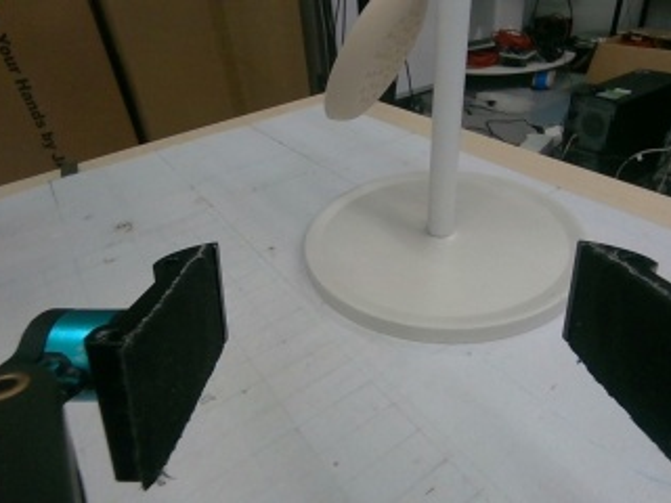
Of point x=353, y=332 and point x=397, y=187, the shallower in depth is point x=353, y=332.
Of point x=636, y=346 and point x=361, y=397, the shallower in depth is point x=636, y=346.
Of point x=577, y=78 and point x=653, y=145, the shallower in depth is point x=653, y=145.
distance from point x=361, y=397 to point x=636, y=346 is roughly 17 cm
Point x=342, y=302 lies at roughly 29 cm from the camera.
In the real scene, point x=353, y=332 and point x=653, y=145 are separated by 183 cm, point to point.
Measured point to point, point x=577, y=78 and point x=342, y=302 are 333 cm apart.
